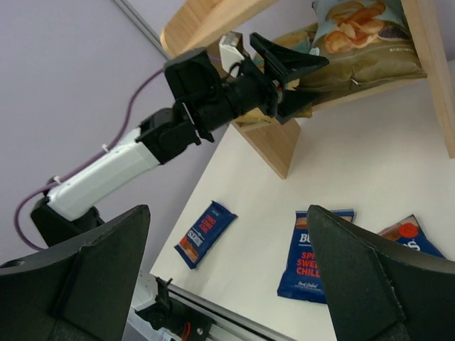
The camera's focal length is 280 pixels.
What is the forward (approach-axis) distance from the jaw tips to the shelf leg at x=427, y=35 (centimeters)? Digits only.

30.4

Relative to the hand, does the shelf leg at x=427, y=35 fall on the left or right?

right

